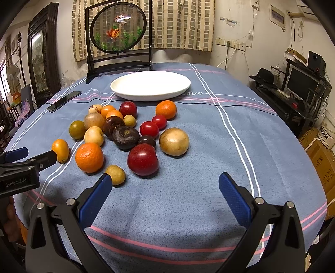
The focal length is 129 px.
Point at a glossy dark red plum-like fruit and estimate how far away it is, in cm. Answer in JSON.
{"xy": [143, 159], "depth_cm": 15.0}
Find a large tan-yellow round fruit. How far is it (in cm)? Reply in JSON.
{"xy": [174, 141], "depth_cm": 18.4}
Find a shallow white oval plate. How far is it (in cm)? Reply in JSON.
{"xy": [150, 86], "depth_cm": 41.8}
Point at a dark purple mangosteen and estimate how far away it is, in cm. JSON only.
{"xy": [126, 137], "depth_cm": 19.9}
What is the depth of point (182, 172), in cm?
17.4
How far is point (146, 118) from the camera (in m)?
0.28
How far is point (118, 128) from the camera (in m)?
0.21
